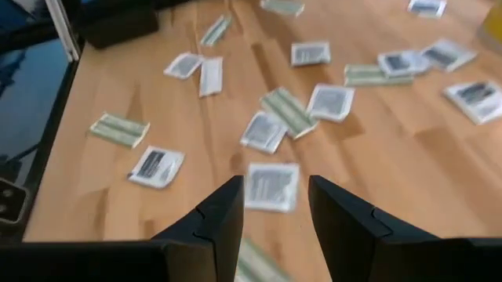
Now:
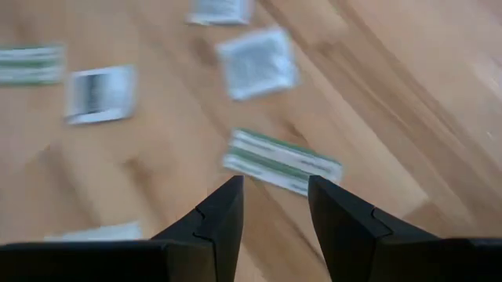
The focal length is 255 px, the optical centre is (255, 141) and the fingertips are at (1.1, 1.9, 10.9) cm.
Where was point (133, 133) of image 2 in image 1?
[162, 202]
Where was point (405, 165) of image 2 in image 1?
out of view
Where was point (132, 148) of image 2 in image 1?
[156, 213]
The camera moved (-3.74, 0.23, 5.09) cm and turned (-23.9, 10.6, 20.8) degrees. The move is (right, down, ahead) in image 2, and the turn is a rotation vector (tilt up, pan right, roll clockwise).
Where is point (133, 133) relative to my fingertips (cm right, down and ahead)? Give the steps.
In image 1: (162, 202)
Lens distortion: small, but there's too little parallax to triangulate reliably
Depth by eye ≈ 22.3 cm
Right of the camera = (x − centre x) × depth ÷ focal length = (133 − 255) × 22.3 ÷ 255 = -10.7 cm
Down from the camera = (y − centre y) × depth ÷ focal length = (133 − 141) × 22.3 ÷ 255 = -0.7 cm
Offset = (right, down, depth) − fingertips = (-10.7, -0.7, 22.3) − (1.1, 1.9, 10.9) = (-11.8, -2.6, 11.4) cm
Would the fingertips close on that exact spot? no
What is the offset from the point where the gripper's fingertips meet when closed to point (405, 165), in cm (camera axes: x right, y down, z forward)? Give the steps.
In image 1: out of view, so can't triangulate
Depth by eye ≈ 19.5 cm
Right of the camera = (x − centre x) × depth ÷ focal length = (405 − 255) × 19.5 ÷ 255 = 11.5 cm
Down from the camera = (y − centre y) × depth ÷ focal length = (165 − 141) × 19.5 ÷ 255 = 1.8 cm
Offset = (right, down, depth) − fingertips = (11.5, 1.8, 19.5) − (1.1, 1.9, 10.9) = (10.4, -0.1, 8.6) cm
Would the fingertips close on that exact spot? no
